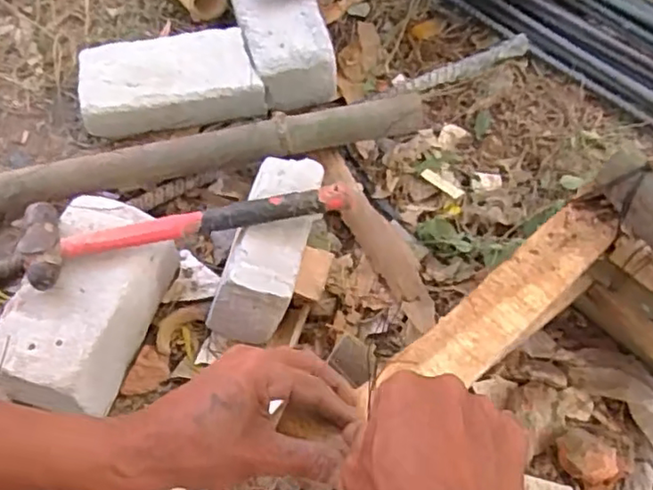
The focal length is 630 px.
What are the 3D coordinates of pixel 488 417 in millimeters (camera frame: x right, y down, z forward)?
(88, 94, 342)

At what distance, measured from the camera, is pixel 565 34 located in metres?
0.913

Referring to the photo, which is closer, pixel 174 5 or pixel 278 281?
pixel 278 281

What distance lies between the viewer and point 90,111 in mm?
753

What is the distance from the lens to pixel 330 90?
2.757 ft

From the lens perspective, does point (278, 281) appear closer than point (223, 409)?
No

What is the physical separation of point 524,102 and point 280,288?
0.470 meters

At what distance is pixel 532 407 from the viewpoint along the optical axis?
64.7 centimetres

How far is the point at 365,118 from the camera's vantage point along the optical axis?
75.1 centimetres

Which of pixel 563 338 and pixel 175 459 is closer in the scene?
pixel 175 459

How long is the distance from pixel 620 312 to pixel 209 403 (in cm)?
46.0

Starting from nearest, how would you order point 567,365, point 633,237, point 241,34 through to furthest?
point 633,237
point 567,365
point 241,34

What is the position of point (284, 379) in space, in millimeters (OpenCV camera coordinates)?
(-27, 87, 407)

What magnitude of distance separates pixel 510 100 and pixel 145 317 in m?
0.561

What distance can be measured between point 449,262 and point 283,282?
0.231 m

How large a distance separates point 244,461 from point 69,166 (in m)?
0.464

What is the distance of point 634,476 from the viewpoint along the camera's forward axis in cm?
63.2

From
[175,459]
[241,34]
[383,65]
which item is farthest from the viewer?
[383,65]

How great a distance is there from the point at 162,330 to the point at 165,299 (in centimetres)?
4.2

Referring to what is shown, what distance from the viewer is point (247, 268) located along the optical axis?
61.5cm

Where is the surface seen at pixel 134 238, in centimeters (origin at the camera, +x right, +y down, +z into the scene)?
(-18.2, -0.6, 60.4)

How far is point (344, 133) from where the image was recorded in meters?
0.746

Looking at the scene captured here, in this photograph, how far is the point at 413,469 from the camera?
301 millimetres
